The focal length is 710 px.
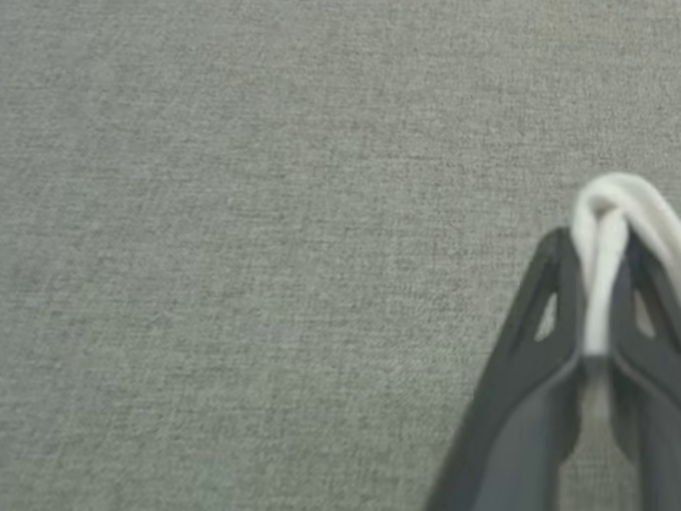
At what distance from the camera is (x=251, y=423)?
6.53 inches

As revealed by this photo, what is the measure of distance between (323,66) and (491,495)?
0.18 metres

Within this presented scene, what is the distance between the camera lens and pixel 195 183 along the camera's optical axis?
0.21 metres

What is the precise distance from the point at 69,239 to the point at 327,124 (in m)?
0.07

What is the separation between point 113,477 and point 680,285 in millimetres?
126

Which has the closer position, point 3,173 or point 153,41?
point 3,173

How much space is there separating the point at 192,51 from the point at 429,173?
0.307ft

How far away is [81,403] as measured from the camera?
6.96 inches

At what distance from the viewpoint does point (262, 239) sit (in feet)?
0.63

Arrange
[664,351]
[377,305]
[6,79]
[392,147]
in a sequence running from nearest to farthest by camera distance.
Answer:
[664,351] → [377,305] → [392,147] → [6,79]

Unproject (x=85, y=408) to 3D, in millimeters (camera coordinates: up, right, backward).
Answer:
(-32, -52, -176)

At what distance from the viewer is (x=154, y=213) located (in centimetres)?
20.3

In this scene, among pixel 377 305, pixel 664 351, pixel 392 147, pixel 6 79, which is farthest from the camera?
pixel 6 79

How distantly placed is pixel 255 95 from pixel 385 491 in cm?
12.4

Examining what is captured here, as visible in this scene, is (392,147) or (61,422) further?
(392,147)

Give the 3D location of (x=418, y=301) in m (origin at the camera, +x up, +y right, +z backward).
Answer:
(-0.011, 0.019, -0.172)

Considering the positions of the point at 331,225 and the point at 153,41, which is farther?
the point at 153,41

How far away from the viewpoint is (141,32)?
0.25 metres

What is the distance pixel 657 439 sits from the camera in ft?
0.22

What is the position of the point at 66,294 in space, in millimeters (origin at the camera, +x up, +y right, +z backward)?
(-8, -62, -193)

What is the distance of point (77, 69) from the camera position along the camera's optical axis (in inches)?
9.59

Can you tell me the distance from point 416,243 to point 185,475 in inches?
2.79

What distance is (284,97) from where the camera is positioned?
0.724 ft
